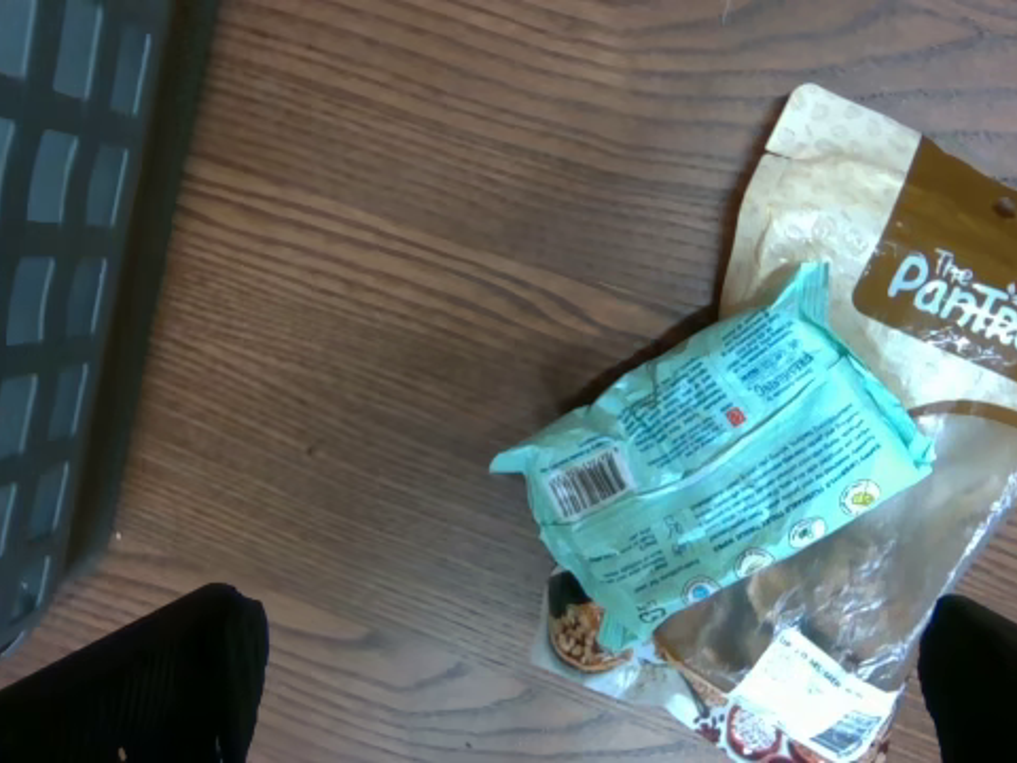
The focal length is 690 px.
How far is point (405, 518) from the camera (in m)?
0.28
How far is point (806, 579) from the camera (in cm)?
22.2
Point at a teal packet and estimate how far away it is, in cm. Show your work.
Location: (744, 444)
Opposite edges: (560, 561), (865, 369)
Span in pixels = √((865 − 560)² + (561 − 369)²) = 360 px
Real span ≈ 11.3 cm
Depth = focal length × real span / span in pixels = 690 × 11.3 / 360 = 21.7 cm
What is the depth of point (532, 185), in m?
0.25
